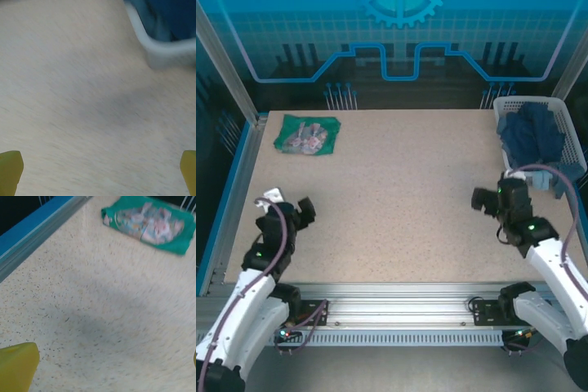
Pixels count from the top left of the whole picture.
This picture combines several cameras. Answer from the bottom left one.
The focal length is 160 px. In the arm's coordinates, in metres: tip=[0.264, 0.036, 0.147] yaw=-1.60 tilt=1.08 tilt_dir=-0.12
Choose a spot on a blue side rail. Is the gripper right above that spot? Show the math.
Blue side rail: at (20, 232)
Where the gripper would land: (98, 379)
Gap right in the image ~ -0.189 m
Gap up in the image ~ 0.276 m
Image right, in the arm's axes = (cos(yaw), sin(yaw)) = (cos(-1.60), sin(-1.60)) = (-0.029, -1.000)
Image up, in the arm's axes = (-sin(yaw), cos(yaw)) = (1.000, -0.029)
Move = gap right * image right + gap up * image up = -0.189 * (-0.029, -1.000) + 0.276 * (1.000, -0.029) = (0.281, 0.181) m
Goal = tip + move = (0.264, 0.036) + (0.281, 0.181) = (0.545, 0.217) m
Length of the move = sqrt(0.281**2 + 0.181**2) = 0.334 m
Lined up (within 0.02 m)? 0.334 >= 0.02, so no
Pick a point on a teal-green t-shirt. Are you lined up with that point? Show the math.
Teal-green t-shirt: at (150, 224)
Where the gripper would land: (98, 379)
Gap right in the image ~ 0.093 m
Gap up in the image ~ 0.304 m
Image right, in the arm's axes = (cos(yaw), sin(yaw)) = (cos(-1.60), sin(-1.60)) = (-0.029, -1.000)
Image up, in the arm's axes = (-sin(yaw), cos(yaw)) = (1.000, -0.029)
Move = gap right * image right + gap up * image up = 0.093 * (-0.029, -1.000) + 0.304 * (1.000, -0.029) = (0.301, -0.102) m
Goal = tip + move = (0.264, 0.036) + (0.301, -0.102) = (0.565, -0.066) m
Length of the move = sqrt(0.301**2 + (-0.102)**2) = 0.318 m
Lined up (within 0.02 m)? 0.318 >= 0.02, so no
